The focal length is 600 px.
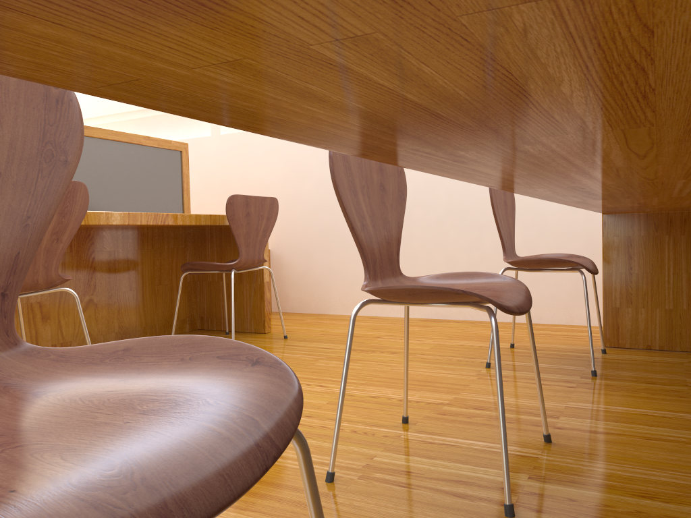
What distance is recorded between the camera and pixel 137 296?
2.91m

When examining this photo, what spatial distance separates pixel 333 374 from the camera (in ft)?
7.02

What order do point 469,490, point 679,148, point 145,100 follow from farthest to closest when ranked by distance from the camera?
point 469,490, point 679,148, point 145,100

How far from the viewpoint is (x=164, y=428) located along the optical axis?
1.38 ft

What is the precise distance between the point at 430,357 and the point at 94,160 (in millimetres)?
1749

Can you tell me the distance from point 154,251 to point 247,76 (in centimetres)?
293

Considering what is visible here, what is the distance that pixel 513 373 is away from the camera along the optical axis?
2.09 meters

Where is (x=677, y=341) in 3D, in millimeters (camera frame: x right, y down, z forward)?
(1319, 328, 2375)

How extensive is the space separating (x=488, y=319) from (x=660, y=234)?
1.12 m

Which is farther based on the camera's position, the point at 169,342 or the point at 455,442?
the point at 455,442

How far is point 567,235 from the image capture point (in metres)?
3.10

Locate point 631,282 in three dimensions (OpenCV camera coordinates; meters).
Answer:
(1.17, 0.10, 2.44)

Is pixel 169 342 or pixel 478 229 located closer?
pixel 169 342

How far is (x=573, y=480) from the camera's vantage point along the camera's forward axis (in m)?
1.19

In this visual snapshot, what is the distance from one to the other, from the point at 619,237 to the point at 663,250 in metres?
0.17

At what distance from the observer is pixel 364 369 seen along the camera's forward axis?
220 cm

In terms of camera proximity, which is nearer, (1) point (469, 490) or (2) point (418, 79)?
(2) point (418, 79)

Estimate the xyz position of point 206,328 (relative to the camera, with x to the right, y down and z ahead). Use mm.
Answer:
(-758, 376, 3257)

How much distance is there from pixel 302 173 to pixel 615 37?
3678 millimetres

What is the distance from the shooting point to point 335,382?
2031 mm

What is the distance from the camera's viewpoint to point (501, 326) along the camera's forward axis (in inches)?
123

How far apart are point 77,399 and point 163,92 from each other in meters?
0.36

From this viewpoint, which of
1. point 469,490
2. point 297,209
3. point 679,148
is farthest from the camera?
point 297,209
